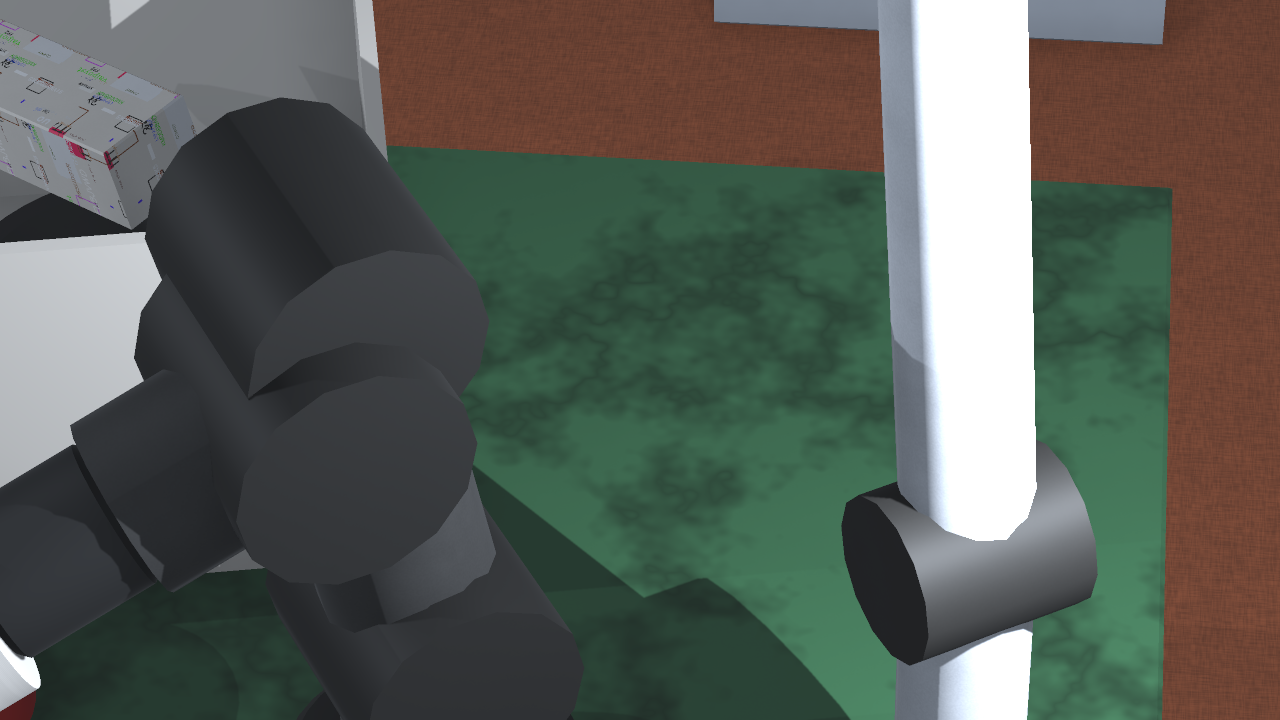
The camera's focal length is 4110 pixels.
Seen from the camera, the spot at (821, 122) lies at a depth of 3.22m.
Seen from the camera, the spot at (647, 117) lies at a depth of 3.23m.
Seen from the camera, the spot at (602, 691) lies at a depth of 1.59m.
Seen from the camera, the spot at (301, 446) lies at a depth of 1.31m.
